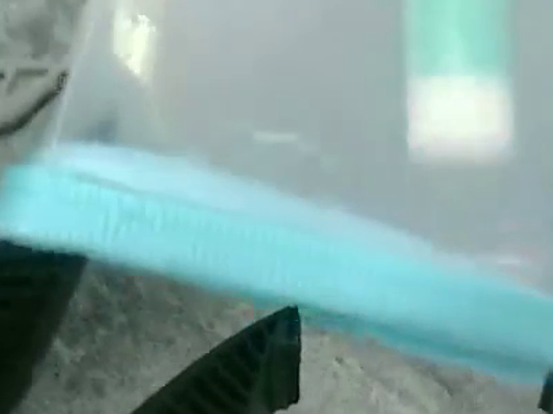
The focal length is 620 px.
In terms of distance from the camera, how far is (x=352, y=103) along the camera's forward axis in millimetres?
170

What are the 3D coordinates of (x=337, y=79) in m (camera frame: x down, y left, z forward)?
(-0.035, -0.017, 0.170)

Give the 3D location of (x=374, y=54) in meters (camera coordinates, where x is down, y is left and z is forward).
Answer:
(-0.041, -0.027, 0.169)

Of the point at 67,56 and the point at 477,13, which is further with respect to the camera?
the point at 67,56

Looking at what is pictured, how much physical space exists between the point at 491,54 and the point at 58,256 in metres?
0.118

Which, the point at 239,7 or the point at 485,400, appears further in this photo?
the point at 485,400

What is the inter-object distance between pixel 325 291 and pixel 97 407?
0.561ft

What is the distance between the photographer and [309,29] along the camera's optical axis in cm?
17.0

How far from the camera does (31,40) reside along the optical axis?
20.9cm

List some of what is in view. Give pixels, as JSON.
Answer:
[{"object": "light-blue zip band", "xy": [313, 262]}]

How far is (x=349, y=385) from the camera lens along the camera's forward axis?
223mm

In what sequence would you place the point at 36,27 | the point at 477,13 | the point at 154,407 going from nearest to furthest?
the point at 154,407, the point at 477,13, the point at 36,27

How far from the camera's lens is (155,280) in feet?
0.731

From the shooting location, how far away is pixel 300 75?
6.69 inches

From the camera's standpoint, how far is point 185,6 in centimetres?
17.2

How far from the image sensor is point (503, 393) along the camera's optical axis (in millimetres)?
217

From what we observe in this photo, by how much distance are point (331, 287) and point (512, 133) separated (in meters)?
0.095

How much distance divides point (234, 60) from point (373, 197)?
5.2 cm
